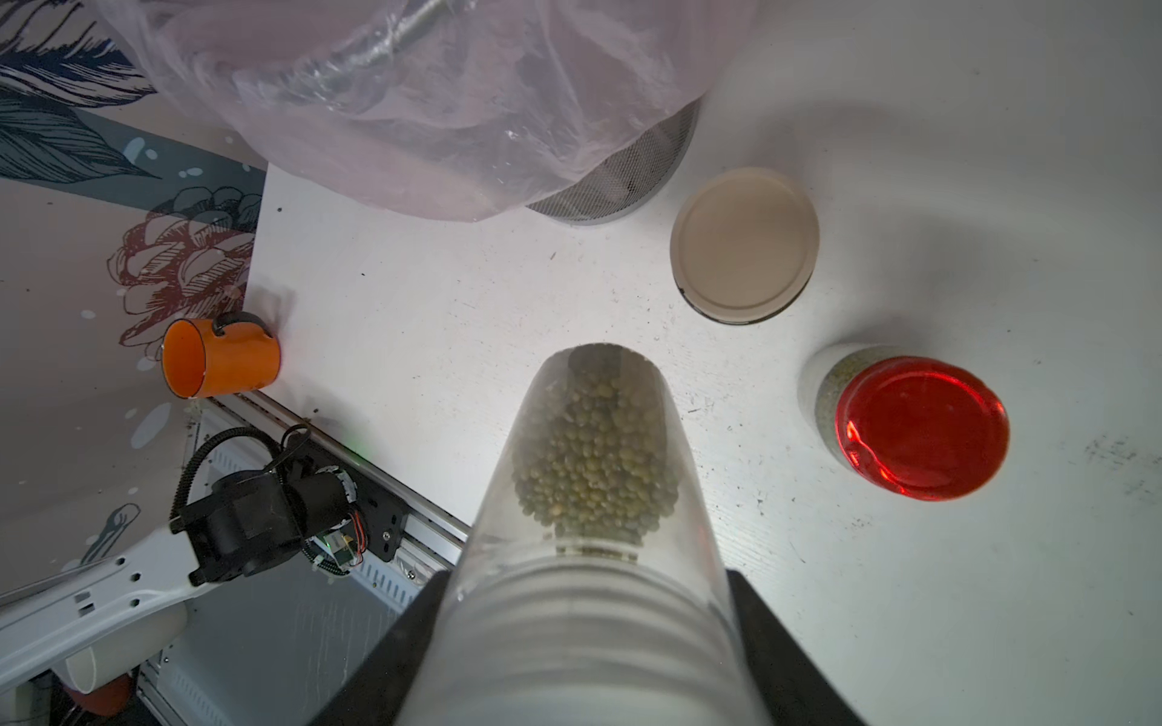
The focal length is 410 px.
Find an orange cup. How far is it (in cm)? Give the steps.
Position in the image: (219, 359)
Edge pixels: (216, 319), (226, 395)
Size in pixels = sqrt((226 - 216)^2 + (395 - 319)^2) = 77 px
Physical size: about 8.5 cm
Depth = focal length * physical size / size in pixels = 410 * 8.5 / 77 = 45.3 cm
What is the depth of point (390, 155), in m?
0.171
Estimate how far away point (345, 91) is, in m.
0.130
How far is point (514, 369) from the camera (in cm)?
41.8
